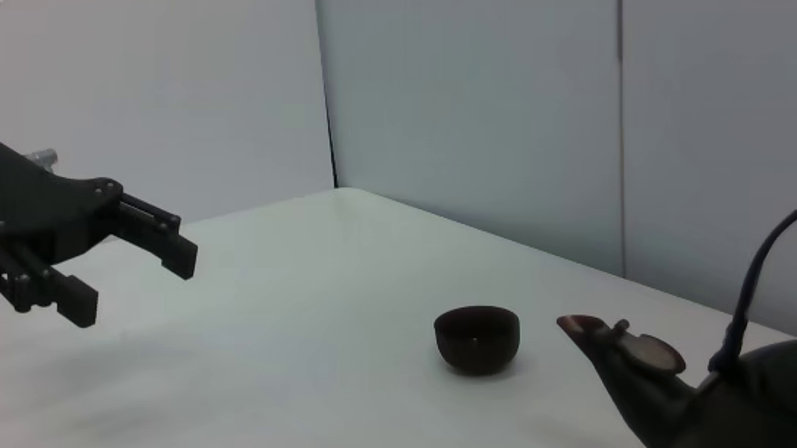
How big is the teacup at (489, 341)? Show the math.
Actual size ≈ 4.8 cm
Endpoints: (437, 341), (519, 341)
Size in the image = 519 − 437 = 82 px
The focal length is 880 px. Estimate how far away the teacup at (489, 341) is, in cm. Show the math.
Distance = focal length × actual size / size in the image = 880 × 4.8 / 82 = 51.5 cm
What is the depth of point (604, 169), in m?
0.670
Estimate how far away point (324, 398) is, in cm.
52.2
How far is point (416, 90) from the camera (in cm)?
84.1
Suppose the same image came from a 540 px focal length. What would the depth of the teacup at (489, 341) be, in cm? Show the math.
Distance = focal length × actual size / size in the image = 540 × 4.8 / 82 = 31.6 cm
